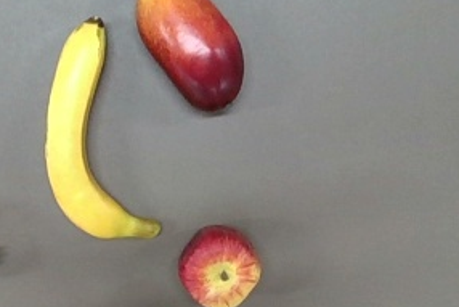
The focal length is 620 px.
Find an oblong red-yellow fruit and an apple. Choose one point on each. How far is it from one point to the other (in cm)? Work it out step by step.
Oblong red-yellow fruit: at (185, 31), depth ≈ 47.8 cm
Apple: at (220, 267), depth ≈ 50.9 cm
Difference across the image ≈ 18.6 cm
Depth difference = 50.9 - 47.8 = 3.1 cm
Total distance = sqrt(difference across the image^2 + depth difference^2) = sqrt(18.6^2 + 3.1^2) = 18.9 cm
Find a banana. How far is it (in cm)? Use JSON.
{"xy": [89, 206], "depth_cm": 52.9}
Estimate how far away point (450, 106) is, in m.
0.54
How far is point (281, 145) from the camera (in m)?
0.55
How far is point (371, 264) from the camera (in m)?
0.57
